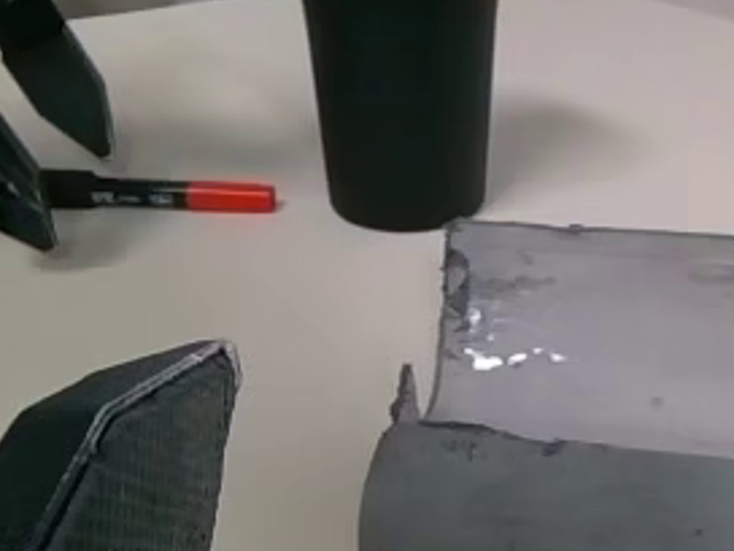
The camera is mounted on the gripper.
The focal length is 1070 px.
The distance between the lens and point (14, 511) is 6.9 centimetres.
The camera depth at point (373, 190) is 38.5 centimetres.
Out of point (387, 490) and point (670, 306), closest to the camera is point (387, 490).
The direct distance between point (670, 306) and point (387, 490) works out to 10.9 centimetres.
Out of point (624, 328) and point (627, 190), closest to the camera is point (624, 328).
Point (341, 217) sits 40.2 centimetres from the camera.
